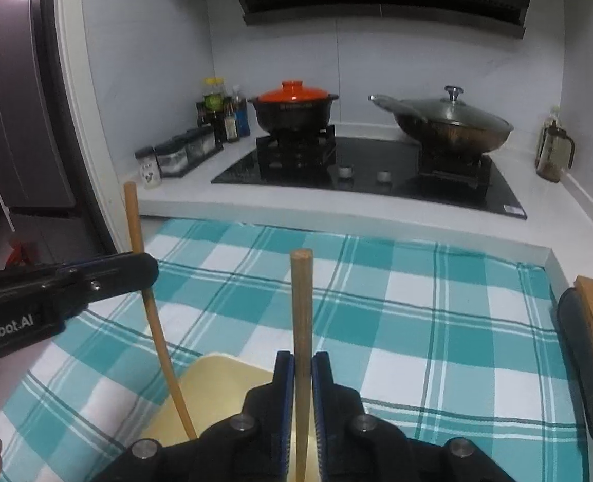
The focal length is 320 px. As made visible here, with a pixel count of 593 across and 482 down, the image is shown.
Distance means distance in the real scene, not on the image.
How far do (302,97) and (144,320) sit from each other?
63.3 centimetres

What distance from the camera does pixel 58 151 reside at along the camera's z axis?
64.7 cm

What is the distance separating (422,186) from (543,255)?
31.0 centimetres

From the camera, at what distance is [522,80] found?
28.99 inches

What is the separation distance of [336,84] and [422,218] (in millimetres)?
667

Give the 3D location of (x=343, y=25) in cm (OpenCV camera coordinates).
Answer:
(15.0, -72.0, 86.3)

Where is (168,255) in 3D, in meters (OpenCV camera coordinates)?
(-0.265, 0.025, 0.618)

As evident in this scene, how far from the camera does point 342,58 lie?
93.3cm

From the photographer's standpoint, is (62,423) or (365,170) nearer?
(62,423)

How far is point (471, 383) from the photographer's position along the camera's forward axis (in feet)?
1.08

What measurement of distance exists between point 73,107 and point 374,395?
2.790 ft

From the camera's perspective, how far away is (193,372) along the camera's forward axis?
25.6cm

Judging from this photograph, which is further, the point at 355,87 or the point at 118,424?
the point at 355,87

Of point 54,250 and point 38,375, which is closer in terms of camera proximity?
point 38,375

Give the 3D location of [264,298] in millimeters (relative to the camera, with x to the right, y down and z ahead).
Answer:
(-51, 91, 492)

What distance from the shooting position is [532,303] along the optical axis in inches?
16.77

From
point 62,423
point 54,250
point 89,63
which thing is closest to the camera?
point 62,423

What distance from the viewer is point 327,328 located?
0.43 meters

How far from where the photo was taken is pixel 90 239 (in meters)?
0.85

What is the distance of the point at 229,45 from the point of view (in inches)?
39.66

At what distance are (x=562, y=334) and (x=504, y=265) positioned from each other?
7.19 inches

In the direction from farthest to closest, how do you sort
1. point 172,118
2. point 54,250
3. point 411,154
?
point 54,250, point 172,118, point 411,154

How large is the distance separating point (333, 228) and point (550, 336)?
0.45 m
